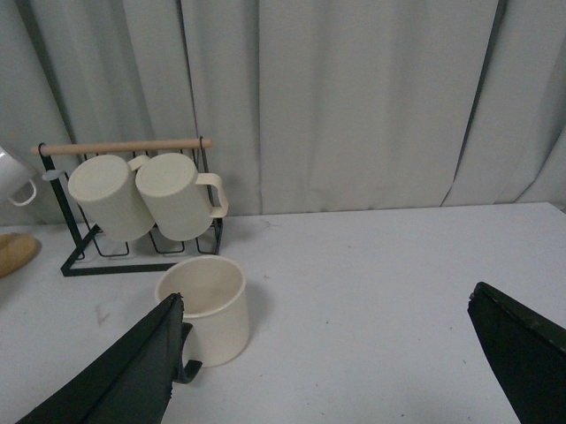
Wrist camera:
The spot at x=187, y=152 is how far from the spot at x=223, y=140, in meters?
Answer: 0.069 meters
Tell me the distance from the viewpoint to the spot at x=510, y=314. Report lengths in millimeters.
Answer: 82 millimeters
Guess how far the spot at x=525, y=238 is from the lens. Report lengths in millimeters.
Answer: 581 millimeters
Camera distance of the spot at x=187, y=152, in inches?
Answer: 20.0 inches
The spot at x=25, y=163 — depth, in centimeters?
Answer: 51.9 centimeters
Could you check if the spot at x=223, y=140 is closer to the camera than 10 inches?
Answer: no
